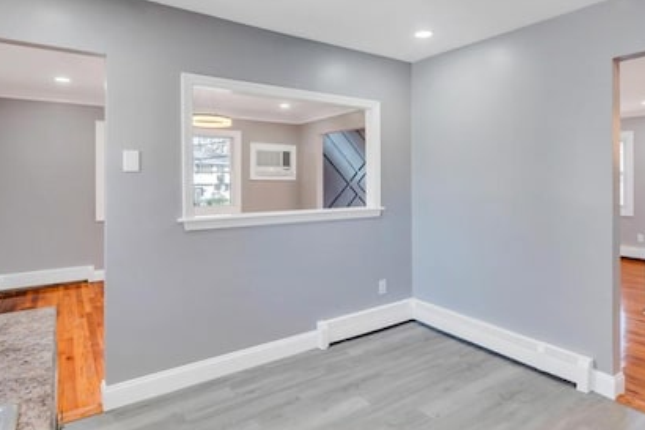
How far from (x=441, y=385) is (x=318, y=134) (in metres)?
4.82

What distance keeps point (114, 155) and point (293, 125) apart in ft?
15.8

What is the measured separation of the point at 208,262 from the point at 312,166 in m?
4.32

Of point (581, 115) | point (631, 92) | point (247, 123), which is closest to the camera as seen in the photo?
point (581, 115)

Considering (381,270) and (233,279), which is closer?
(233,279)

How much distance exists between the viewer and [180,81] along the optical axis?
281 centimetres

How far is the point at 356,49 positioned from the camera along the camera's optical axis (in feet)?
11.6

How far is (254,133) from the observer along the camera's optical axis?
6.94 m

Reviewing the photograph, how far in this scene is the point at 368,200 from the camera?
390 centimetres

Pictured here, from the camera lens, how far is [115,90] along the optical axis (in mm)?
2627

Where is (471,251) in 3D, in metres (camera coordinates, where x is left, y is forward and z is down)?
(-1.29, 3.53, 0.30)

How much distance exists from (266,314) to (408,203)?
66.8 inches

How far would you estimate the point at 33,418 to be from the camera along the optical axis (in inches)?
42.2

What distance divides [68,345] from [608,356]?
13.5ft

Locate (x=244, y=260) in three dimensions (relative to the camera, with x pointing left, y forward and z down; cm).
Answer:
(56, 318, 32)

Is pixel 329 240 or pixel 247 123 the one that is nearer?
pixel 329 240

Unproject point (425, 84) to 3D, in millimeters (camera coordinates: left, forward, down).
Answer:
(-994, 3794, -1255)

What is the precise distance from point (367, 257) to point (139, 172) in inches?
79.2

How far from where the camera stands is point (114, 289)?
2732 mm

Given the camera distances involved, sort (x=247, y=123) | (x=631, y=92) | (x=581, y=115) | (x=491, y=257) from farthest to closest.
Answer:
(x=247, y=123)
(x=631, y=92)
(x=491, y=257)
(x=581, y=115)

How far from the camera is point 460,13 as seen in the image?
269 centimetres

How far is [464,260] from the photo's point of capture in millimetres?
3589
